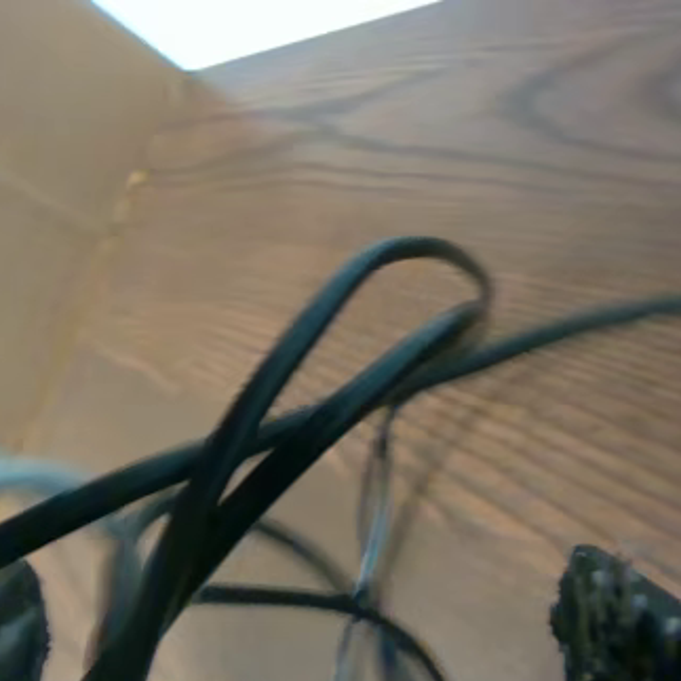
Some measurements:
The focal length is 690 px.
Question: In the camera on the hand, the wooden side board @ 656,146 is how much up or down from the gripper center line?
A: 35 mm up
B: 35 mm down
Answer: A

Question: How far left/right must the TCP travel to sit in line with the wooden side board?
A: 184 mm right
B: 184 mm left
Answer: A

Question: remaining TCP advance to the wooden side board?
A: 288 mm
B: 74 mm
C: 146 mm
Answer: A

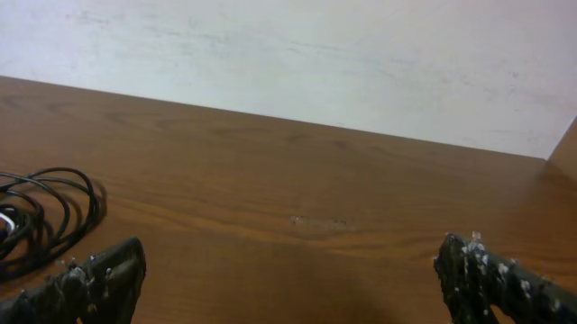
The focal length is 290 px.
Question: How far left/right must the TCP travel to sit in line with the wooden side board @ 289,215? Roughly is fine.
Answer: 3 mm right

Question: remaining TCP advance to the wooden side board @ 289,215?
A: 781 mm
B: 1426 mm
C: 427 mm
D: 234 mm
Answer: D

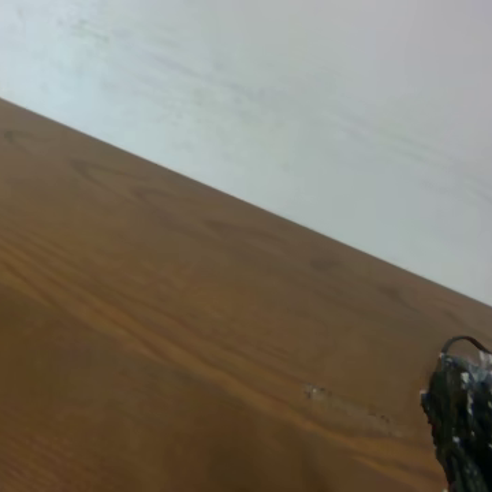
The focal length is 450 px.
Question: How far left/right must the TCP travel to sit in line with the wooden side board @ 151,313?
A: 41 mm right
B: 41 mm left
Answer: B

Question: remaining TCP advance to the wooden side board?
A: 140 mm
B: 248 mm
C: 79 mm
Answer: B

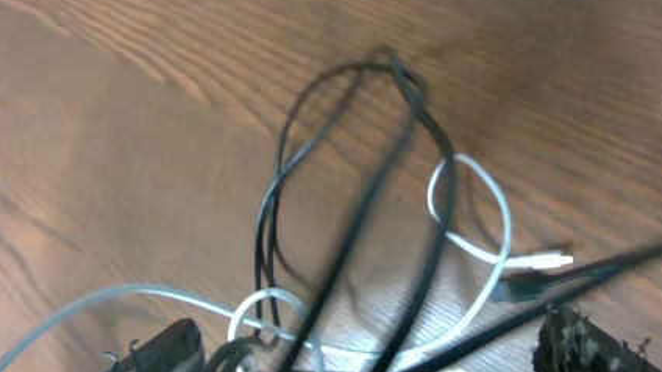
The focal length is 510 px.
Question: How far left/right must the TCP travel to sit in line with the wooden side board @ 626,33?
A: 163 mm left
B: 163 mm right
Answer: B

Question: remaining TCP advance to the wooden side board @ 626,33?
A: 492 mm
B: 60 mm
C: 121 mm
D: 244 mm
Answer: D

